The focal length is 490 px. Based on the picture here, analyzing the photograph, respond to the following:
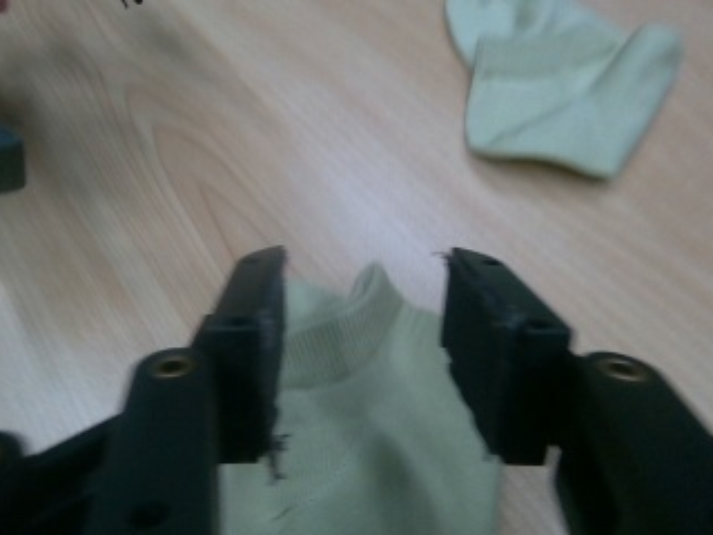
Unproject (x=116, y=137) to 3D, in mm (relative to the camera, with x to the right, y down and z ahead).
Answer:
(-103, -56, 199)

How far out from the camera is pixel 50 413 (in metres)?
0.149

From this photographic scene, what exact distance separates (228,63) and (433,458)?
0.189 meters

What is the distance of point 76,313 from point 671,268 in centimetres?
22.0

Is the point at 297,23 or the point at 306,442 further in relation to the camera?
the point at 297,23

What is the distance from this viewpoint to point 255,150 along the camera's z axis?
0.659ft

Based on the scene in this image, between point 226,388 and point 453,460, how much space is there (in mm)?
102

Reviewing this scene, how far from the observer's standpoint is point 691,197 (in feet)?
0.675

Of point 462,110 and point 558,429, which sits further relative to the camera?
point 462,110

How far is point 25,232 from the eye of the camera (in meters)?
0.176

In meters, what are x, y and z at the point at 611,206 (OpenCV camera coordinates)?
(0.101, -0.024, 0.201)

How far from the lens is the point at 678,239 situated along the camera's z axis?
196 mm

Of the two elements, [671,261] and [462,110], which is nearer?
[671,261]

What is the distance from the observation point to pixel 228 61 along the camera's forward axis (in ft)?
0.729

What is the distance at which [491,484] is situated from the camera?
15.1cm

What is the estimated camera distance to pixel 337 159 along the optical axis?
0.202m

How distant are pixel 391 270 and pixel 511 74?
0.382 feet

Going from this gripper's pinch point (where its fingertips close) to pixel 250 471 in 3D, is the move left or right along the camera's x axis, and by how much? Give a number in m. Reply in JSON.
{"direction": "left", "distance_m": 0.032}

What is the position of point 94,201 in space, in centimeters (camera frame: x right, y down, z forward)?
(-10.4, -2.6, 18.4)

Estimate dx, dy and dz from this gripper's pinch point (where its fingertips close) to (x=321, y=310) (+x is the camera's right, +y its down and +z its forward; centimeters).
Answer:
(-1.2, 0.7, 5.4)

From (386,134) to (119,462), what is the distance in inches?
7.12

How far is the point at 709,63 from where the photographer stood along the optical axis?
0.241 meters

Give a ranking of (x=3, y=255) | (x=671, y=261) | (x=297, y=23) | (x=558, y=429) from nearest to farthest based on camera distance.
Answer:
(x=558, y=429) → (x=3, y=255) → (x=671, y=261) → (x=297, y=23)

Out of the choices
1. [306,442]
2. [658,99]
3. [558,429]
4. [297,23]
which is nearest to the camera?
[558,429]

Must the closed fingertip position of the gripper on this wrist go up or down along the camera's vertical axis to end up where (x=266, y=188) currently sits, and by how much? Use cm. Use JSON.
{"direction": "up", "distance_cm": 4.0}

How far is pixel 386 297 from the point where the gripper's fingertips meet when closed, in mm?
63

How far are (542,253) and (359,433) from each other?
0.320 feet
